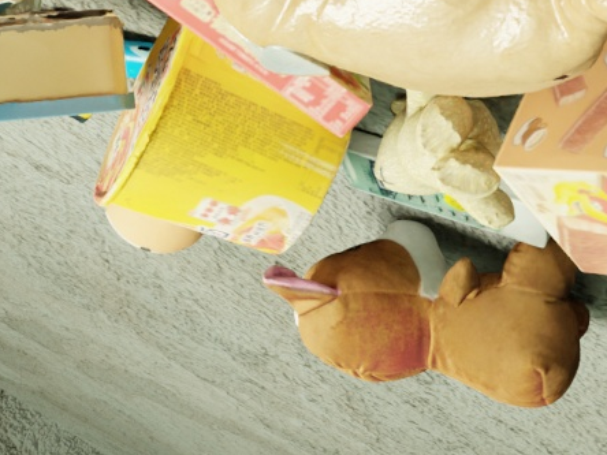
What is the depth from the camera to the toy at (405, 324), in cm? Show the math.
Edges: (262, 275), (588, 328)
Physical span parallel to the image plane ≈ 21.8 cm
Span in pixels = √((588 - 262)² + (328 - 275)²) = 330 px
Focal length ≈ 1250 px
Depth = focal length × physical span / span in pixels = 1250 × 21.8 / 330 = 82.6 cm
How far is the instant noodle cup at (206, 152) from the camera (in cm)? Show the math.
Edges: (120, 115), (310, 222)
Physical span parallel to the image plane ≈ 12.5 cm
Span in pixels = √((310 - 120)² + (222 - 115)²) = 218 px
Depth = focal length × physical span / span in pixels = 1250 × 12.5 / 218 = 71.7 cm
